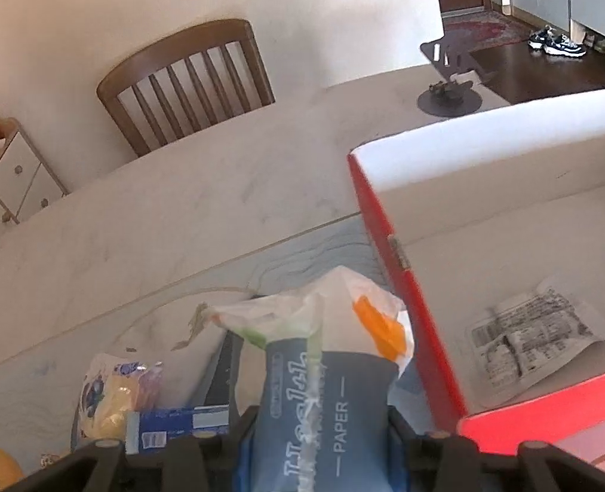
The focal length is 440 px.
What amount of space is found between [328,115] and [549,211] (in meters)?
0.316

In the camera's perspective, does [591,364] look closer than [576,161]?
Yes

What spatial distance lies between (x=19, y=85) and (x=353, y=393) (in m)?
1.359

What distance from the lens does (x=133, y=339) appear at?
402 millimetres

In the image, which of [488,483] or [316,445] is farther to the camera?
[316,445]

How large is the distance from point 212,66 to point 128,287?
0.894 meters

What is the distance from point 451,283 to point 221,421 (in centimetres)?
20.5

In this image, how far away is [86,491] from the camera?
61 millimetres

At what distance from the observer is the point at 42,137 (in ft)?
3.865

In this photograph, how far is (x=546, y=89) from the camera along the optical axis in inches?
72.36

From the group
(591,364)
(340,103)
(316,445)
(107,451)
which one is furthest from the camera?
(340,103)

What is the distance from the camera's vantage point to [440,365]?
18.6 centimetres

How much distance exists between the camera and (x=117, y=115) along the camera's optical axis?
113.5 centimetres

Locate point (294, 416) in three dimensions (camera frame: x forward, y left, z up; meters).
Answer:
(0.106, 0.002, -0.043)

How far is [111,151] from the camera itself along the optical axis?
1.282m

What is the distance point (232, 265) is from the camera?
42.8cm

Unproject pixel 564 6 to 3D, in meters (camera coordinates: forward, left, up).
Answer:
(1.961, -1.444, 1.441)

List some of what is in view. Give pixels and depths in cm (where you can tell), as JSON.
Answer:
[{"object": "red box", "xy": [422, 333]}, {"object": "crinkled packet", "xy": [537, 339], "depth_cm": 26.6}, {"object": "black phone stand", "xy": [449, 91]}, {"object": "tissue paper pack", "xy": [322, 381], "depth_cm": 11.4}, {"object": "blue packet", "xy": [178, 423]}, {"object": "blueberry snack bag", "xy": [113, 399], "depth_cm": 30.6}]
